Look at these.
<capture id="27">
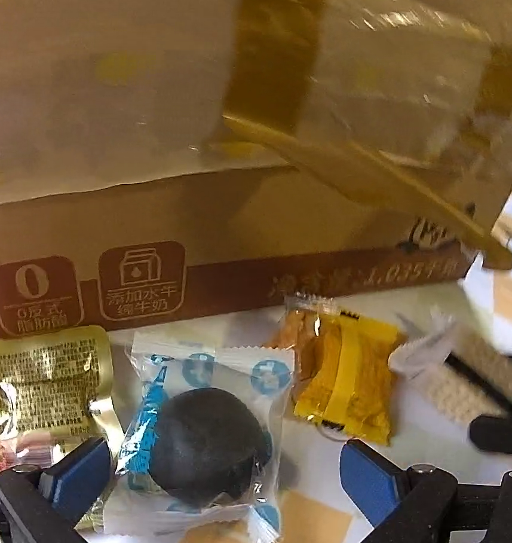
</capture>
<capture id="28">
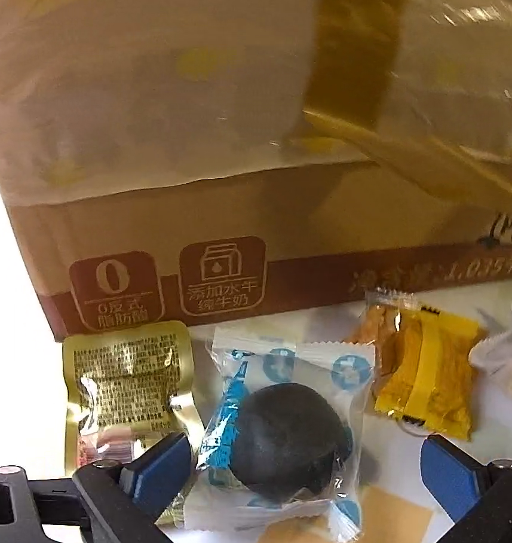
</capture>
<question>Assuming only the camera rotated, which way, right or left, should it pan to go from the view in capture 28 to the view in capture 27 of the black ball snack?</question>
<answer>Right.</answer>
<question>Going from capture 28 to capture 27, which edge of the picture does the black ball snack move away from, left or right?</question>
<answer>Right.</answer>
